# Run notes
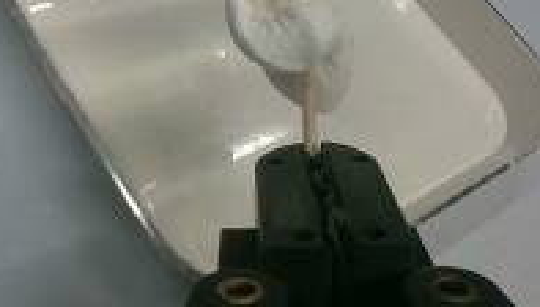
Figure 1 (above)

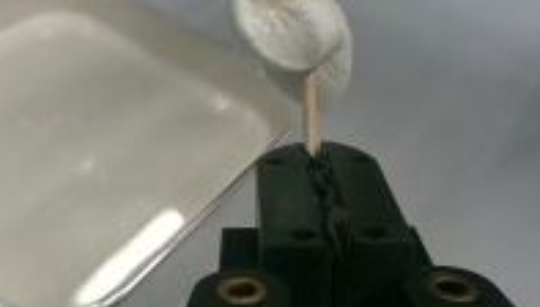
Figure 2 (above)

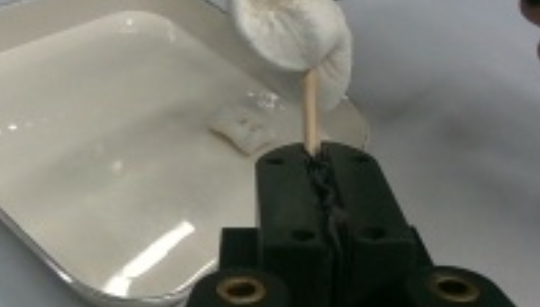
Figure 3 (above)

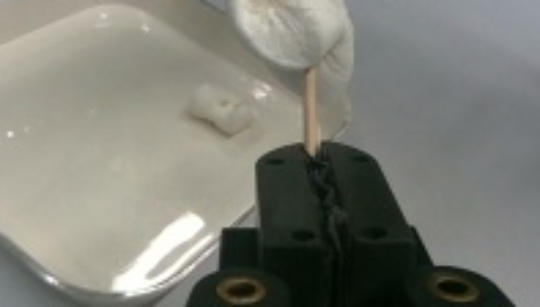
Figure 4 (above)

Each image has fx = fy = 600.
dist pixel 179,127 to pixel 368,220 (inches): 7
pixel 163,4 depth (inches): 11
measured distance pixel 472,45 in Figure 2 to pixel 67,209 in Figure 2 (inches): 10
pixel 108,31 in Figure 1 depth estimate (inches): 7
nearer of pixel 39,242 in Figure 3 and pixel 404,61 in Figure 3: pixel 39,242 in Figure 3
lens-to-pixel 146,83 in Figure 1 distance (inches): 7
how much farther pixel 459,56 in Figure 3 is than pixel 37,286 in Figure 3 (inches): 7
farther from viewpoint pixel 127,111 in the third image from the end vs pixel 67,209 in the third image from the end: pixel 127,111 in the third image from the end
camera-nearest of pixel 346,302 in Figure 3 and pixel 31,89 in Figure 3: pixel 346,302 in Figure 3
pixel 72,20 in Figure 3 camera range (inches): 11
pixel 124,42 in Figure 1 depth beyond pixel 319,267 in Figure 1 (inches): 4
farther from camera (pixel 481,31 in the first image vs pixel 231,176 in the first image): pixel 481,31 in the first image
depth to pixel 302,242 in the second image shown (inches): 3
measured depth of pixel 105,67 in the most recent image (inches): 10
